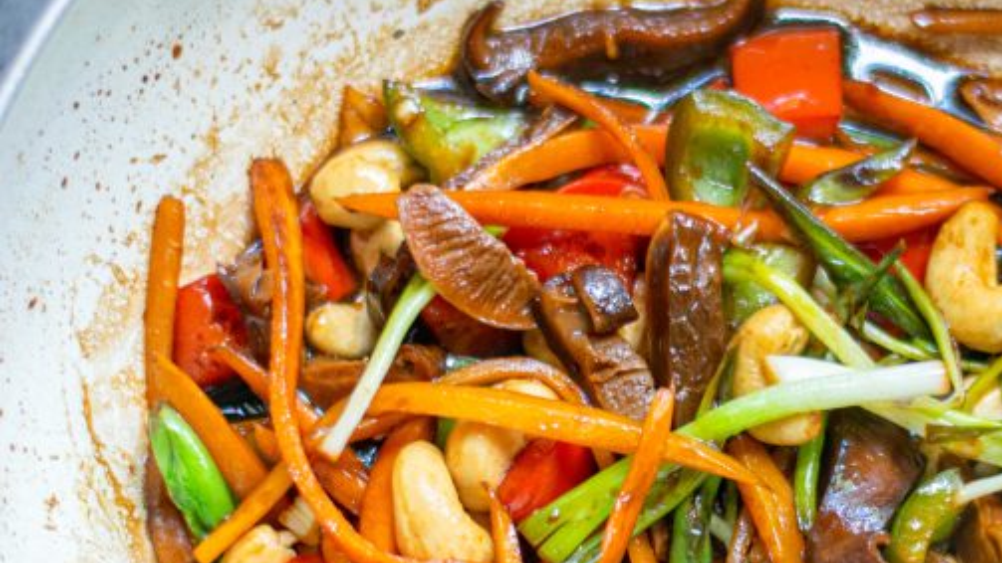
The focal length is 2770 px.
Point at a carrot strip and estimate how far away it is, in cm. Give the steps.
Position in the image: (650, 211)
Opposite edges: (355, 211), (987, 193)
Size in the image = sqrt((987 - 355)**2 + (211 - 193)**2) = 632 px
Actual size ~ 12.2 cm
Distance from the camera = focal length * actual size / size in the image = 2770 * 12.2 / 632 = 53.5 cm
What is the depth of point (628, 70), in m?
0.569
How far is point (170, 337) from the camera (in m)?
0.539
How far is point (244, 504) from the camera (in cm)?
53.3
